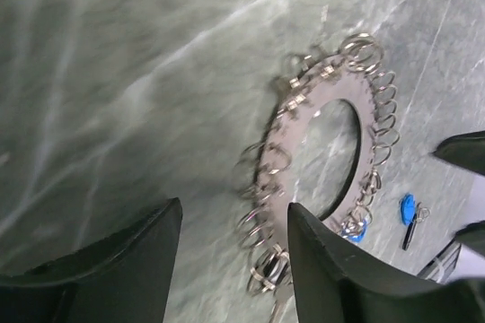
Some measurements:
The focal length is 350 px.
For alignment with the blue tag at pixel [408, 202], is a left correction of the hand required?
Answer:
No.
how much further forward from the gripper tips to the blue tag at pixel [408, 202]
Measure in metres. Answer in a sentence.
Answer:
The forward distance from the fingertips along the gripper's axis to the blue tag at pixel [408, 202] is 0.138 m.
